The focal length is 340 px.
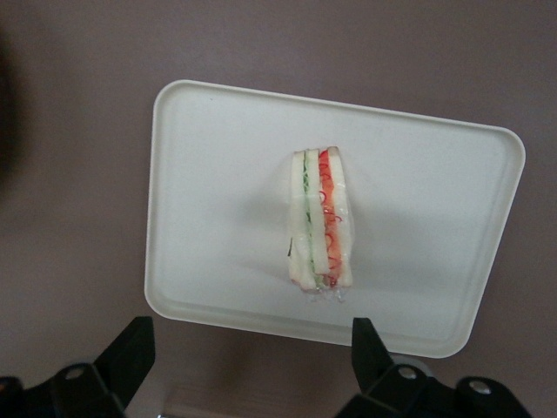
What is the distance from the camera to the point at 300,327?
1.317 ft

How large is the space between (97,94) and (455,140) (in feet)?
1.223

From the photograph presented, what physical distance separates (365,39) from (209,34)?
0.502 ft

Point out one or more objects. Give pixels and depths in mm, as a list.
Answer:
- sandwich (319, 218): 302 mm
- tray (218, 174): 363 mm

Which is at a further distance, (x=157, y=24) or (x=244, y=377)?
(x=244, y=377)

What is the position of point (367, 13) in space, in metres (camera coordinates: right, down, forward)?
(0.083, -0.192, 0.322)

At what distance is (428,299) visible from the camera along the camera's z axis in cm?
38.6

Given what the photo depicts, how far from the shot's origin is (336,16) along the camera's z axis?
323 mm

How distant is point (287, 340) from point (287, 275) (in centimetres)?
8.6

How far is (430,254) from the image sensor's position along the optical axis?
0.373 metres

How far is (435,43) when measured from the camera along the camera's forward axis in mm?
325

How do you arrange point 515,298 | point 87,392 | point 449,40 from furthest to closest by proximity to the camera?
point 515,298 → point 449,40 → point 87,392

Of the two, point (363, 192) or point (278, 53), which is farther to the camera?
point (363, 192)

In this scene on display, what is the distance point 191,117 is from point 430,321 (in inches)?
13.86

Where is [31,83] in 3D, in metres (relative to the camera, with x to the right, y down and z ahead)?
(-0.258, -0.135, 0.348)

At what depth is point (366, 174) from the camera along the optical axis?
1.167 ft

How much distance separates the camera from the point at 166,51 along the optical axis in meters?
0.337

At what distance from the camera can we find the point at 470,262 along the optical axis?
14.70 inches
